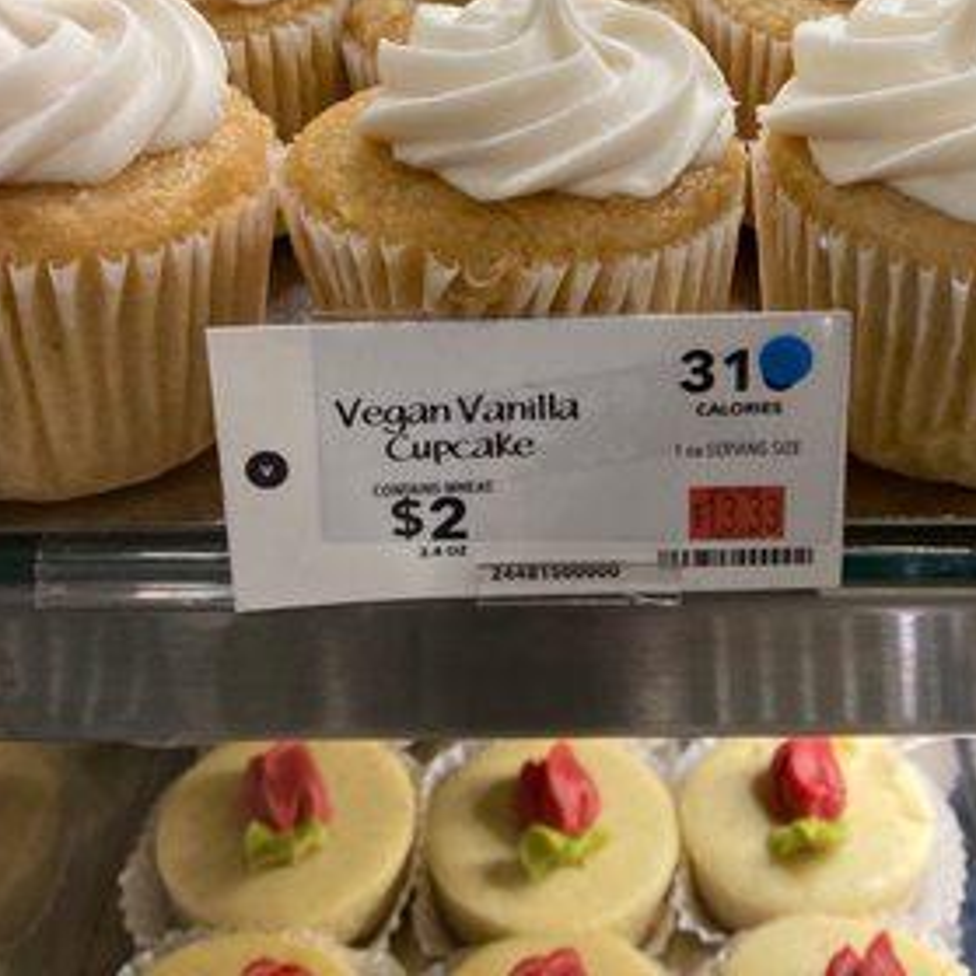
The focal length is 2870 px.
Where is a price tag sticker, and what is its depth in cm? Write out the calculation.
Location: (533, 456)
Edges: (225, 463), (841, 449)
Size in the image = sqrt((841 - 225)^2 + (463 - 449)^2) = 616 px
True size ≈ 8.4 cm
Depth = focal length * true size / size in the image = 2870 * 8.4 / 616 = 39.1 cm
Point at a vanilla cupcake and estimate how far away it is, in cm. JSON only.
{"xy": [26, 229], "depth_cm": 42.6}
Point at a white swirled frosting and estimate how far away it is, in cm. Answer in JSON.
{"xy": [19, 82], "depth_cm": 43.1}
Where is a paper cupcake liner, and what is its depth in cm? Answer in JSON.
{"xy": [36, 358], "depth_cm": 43.5}
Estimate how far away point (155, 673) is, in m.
0.408
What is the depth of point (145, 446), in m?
0.441
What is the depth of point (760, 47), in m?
0.535
